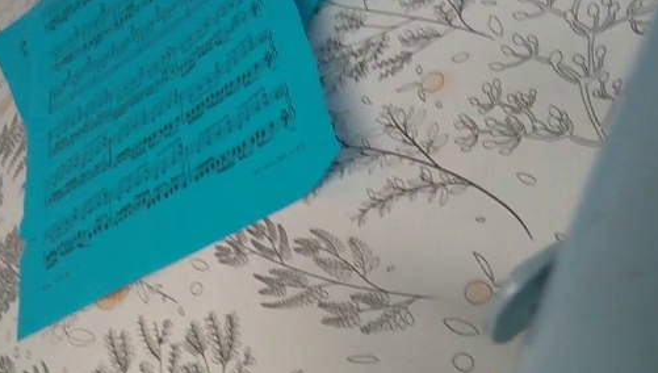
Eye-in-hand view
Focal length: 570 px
As far as I can tell, pixel [277, 276] is 22.3 centimeters from the camera.
In camera coordinates, pixel [304, 344] has a depth of 20.3 centimeters.
Along the camera's viewing axis, pixel [159, 174] is 28.3 centimeters out.
Relative to the camera, pixel [477, 51] sits at a depth of 23.3 centimeters.
Straight-line distance, pixel [205, 58] to pixel [277, 276]: 14.5 centimeters.
